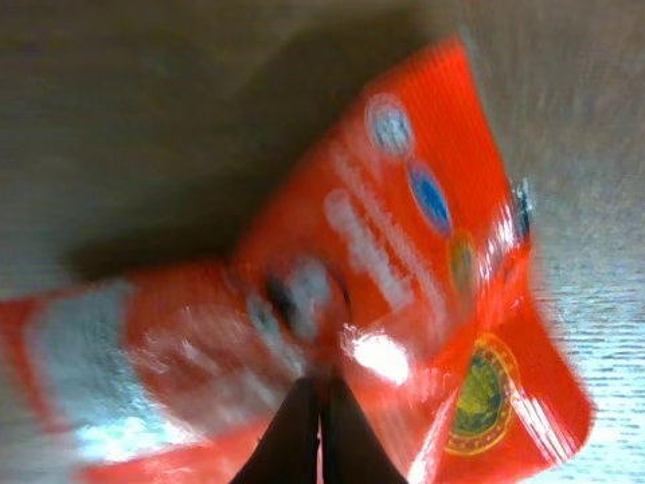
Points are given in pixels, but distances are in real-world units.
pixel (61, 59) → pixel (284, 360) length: 0.113 m
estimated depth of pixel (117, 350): 0.134 m
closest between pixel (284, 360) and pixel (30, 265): pixel (284, 360)
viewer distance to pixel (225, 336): 0.126 m
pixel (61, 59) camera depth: 0.131 m
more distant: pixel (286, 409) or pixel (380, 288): pixel (380, 288)
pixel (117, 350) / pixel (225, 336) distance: 0.036 m
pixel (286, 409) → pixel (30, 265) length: 0.126 m
